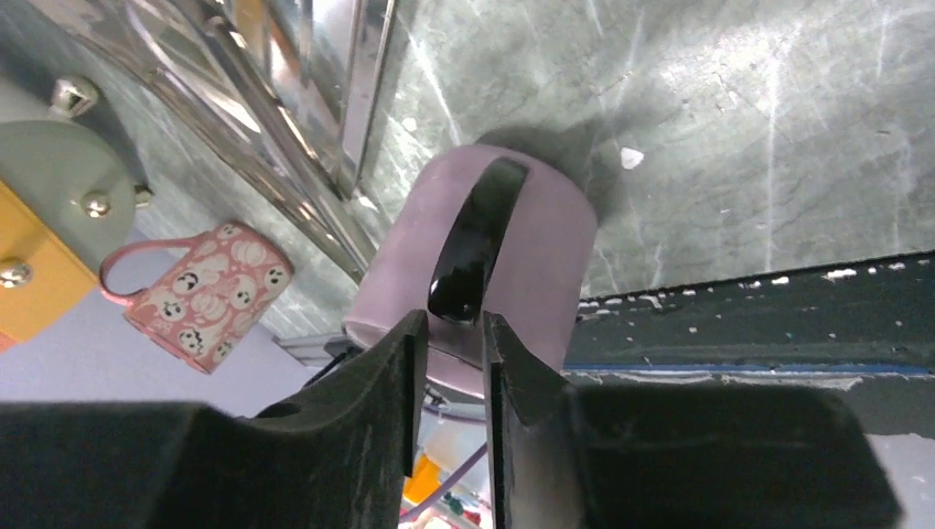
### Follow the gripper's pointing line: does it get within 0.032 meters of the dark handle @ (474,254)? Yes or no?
Yes.

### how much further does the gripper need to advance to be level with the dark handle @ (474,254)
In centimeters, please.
1.7 centimeters.

